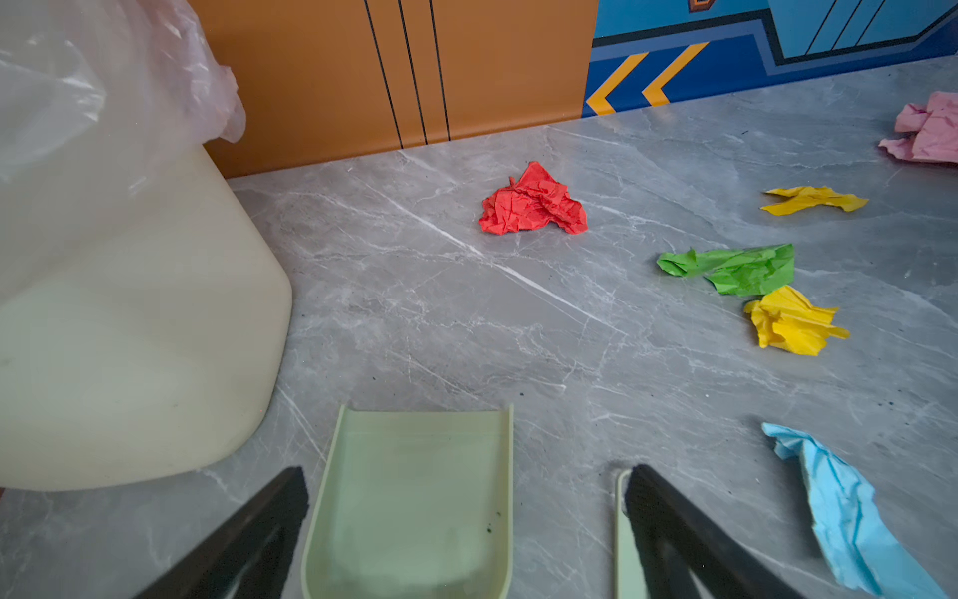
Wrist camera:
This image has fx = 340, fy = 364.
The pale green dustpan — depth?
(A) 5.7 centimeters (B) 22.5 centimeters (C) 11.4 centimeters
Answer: B
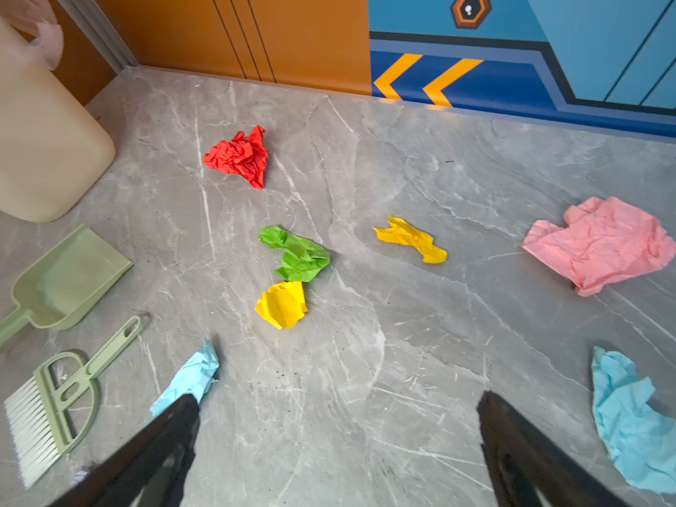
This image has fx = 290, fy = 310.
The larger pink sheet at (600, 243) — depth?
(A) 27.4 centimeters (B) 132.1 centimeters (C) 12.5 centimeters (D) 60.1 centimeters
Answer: A
